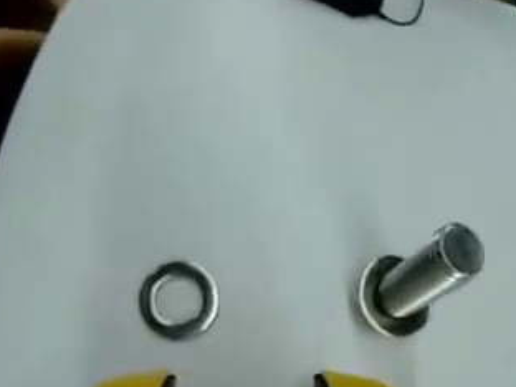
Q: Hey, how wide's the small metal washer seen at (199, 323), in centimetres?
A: 3.6 centimetres
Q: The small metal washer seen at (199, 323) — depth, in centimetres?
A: 14.8 centimetres
